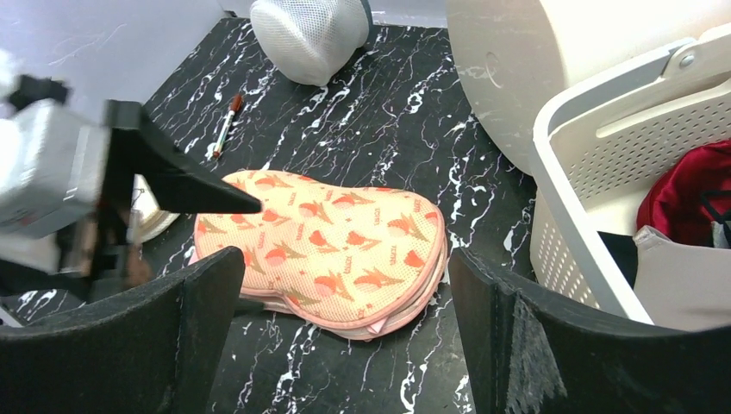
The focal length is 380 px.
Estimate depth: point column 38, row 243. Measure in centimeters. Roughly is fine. 17
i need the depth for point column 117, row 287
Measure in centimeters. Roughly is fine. 20
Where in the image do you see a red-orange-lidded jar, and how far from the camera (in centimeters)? red-orange-lidded jar not found
